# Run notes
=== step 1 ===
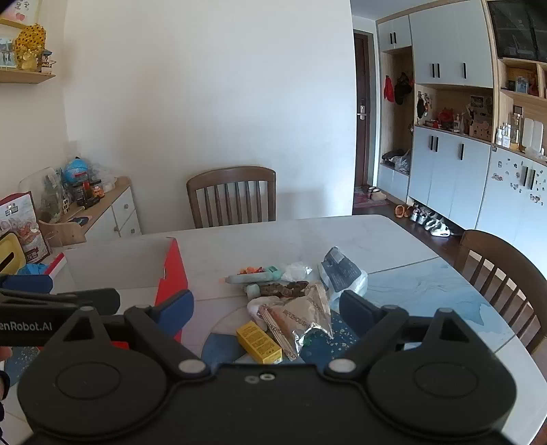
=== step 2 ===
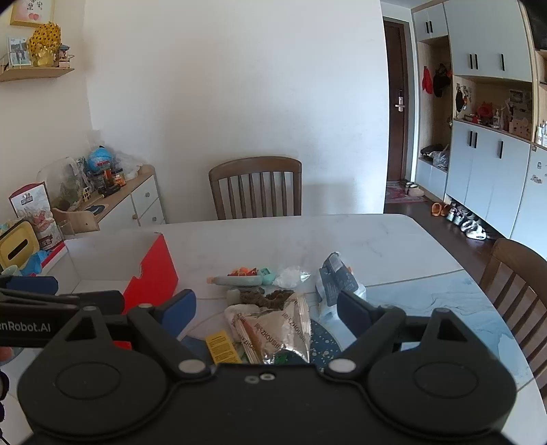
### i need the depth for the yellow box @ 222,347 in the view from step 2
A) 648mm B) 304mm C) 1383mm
B

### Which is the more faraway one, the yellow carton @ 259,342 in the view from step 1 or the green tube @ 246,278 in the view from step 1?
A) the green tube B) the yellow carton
A

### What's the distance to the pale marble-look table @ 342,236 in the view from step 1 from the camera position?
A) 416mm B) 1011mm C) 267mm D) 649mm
D

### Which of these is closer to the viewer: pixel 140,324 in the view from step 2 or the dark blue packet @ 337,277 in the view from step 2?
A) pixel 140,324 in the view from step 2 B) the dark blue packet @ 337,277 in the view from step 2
A

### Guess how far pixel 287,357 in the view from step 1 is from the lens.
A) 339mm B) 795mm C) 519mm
A

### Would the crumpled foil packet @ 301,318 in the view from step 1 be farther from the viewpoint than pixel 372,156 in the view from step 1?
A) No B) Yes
A

